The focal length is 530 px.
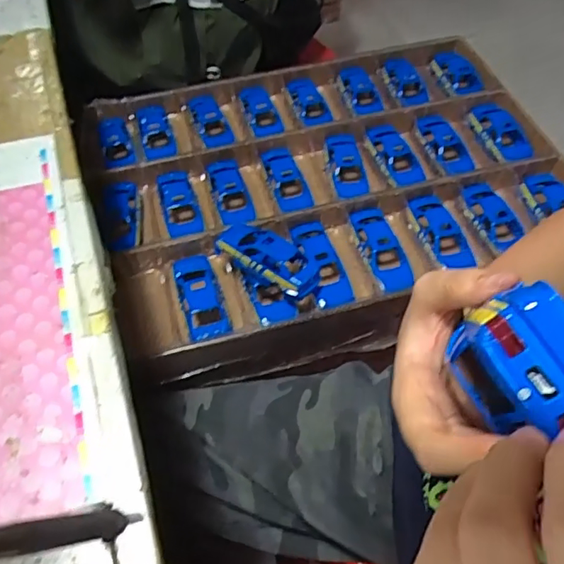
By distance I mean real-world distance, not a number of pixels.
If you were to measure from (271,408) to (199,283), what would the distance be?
0.557ft

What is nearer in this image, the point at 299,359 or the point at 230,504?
the point at 230,504

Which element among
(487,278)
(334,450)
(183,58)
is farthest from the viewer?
(183,58)

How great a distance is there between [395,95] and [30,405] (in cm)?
73.0

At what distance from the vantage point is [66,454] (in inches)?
12.44

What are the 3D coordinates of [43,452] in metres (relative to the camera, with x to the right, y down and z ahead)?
(-0.143, 0.102, 0.316)

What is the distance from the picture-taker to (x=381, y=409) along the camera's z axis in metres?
0.516

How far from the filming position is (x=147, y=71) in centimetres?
87.9

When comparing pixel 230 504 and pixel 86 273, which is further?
pixel 230 504

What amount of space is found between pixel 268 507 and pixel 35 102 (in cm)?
45.7

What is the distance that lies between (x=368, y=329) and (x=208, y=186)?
0.294 meters

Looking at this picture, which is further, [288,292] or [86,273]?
[288,292]

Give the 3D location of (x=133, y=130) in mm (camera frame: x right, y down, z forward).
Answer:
(-226, -231, 800)

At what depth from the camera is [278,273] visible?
60.1 cm

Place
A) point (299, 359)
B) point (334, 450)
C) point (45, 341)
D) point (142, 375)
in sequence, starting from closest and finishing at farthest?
point (45, 341) < point (334, 450) < point (142, 375) < point (299, 359)

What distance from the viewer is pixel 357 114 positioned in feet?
2.661

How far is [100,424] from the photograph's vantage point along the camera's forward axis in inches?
12.87

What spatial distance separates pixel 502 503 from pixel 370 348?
1.882 ft

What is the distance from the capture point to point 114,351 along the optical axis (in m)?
0.357

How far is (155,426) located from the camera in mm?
570

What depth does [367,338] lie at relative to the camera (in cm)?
66.4

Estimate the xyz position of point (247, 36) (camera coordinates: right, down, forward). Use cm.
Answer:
(-5.9, -41.9, 89.7)

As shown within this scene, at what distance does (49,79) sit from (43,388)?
320 mm
